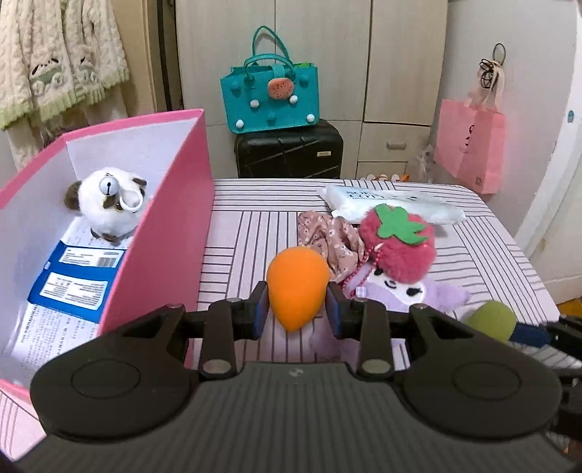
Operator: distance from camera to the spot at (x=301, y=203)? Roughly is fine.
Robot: Approximately 32 centimetres.
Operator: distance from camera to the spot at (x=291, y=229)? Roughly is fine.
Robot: Approximately 29 centimetres.
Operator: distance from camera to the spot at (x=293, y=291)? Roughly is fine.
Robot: Approximately 14 centimetres.
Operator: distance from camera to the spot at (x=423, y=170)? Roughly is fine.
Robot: Approximately 108 centimetres.
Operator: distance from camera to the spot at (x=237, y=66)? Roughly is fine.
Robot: Approximately 84 centimetres.
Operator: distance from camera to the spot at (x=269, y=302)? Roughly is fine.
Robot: Approximately 15 centimetres.
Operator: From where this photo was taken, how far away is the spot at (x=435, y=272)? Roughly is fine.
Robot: About 24 centimetres.
